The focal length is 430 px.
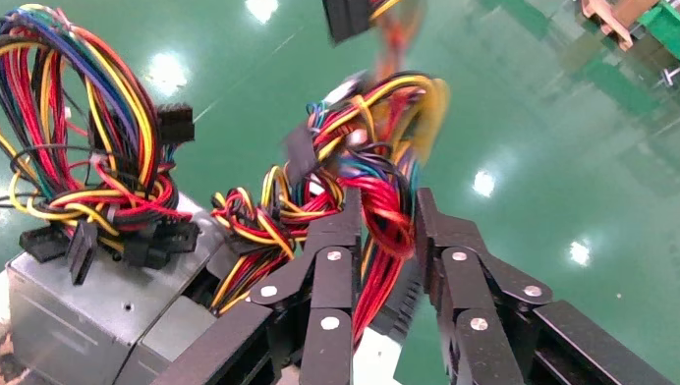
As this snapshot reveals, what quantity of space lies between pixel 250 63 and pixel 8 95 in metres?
1.658

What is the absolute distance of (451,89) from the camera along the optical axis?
8.211ft

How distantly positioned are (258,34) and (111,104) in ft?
6.037

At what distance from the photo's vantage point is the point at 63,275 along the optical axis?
0.663 ft

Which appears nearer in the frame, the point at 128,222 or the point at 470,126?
the point at 128,222

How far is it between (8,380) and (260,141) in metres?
1.335

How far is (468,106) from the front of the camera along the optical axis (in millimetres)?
2489

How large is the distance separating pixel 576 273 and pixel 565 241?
7.51 inches

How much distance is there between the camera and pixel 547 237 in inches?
85.02

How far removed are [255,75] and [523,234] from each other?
1.461m

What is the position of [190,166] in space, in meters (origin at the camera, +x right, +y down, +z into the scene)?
(-0.477, -0.083, 1.394)

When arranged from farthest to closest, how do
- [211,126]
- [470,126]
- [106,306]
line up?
[470,126]
[211,126]
[106,306]

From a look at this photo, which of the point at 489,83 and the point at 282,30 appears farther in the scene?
the point at 489,83

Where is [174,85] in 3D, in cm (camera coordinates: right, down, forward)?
(-58.1, -37.5, 153.7)

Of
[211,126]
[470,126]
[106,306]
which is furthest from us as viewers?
[470,126]

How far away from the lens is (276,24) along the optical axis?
6.551 ft

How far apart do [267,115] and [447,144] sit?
978 millimetres

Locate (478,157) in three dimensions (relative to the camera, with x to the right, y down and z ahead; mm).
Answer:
(737, -186, 2250)

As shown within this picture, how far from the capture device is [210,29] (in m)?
1.782

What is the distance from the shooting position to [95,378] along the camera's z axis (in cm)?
24.7

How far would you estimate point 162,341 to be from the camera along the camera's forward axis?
0.205m

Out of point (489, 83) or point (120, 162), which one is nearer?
point (120, 162)

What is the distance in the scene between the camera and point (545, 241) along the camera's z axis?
2132 millimetres
